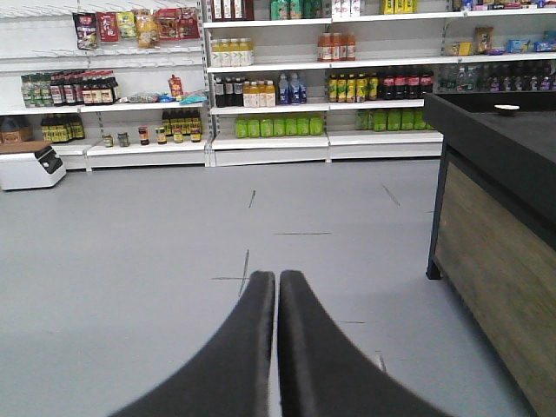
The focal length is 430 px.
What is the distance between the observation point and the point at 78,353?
1.497 metres

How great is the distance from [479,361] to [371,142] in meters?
2.133

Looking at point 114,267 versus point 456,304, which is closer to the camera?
point 456,304

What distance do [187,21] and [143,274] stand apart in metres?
2.197

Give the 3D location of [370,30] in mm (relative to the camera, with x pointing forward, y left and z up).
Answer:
(3372, -749, 1296)

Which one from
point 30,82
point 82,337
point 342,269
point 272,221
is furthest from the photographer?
point 30,82

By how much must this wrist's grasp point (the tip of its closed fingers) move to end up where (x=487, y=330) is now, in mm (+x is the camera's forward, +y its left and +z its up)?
(1180, -639, -372)

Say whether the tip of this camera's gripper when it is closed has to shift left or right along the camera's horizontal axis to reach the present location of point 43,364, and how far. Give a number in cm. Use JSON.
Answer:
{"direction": "left", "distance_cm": 77.2}

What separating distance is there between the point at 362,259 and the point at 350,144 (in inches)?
58.83

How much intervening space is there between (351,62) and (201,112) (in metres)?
1.295

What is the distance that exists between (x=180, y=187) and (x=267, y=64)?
116.8 centimetres

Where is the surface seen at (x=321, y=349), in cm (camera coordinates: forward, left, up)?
(7.9, -0.8, -2.8)

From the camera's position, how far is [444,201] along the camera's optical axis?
5.383ft

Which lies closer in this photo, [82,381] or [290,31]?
[82,381]

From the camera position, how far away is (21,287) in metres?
1.897

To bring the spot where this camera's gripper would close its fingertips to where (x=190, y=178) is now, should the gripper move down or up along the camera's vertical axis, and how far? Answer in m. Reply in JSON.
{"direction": "up", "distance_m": 0.161}

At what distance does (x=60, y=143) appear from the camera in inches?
139.61

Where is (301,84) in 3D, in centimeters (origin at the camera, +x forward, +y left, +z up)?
(329.6, -20.9, 85.8)

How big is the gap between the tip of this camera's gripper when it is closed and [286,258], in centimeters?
191.9

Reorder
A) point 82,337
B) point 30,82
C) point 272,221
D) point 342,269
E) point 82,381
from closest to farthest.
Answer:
point 82,381, point 82,337, point 342,269, point 272,221, point 30,82

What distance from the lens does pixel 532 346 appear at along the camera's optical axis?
1.061 m

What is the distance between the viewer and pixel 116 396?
1.322m

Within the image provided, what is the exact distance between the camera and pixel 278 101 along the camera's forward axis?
3361 millimetres

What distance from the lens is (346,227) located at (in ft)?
7.541

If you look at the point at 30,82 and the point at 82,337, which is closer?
the point at 82,337

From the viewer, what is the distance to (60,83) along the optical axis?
330.8 cm

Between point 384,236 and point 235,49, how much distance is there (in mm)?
1807
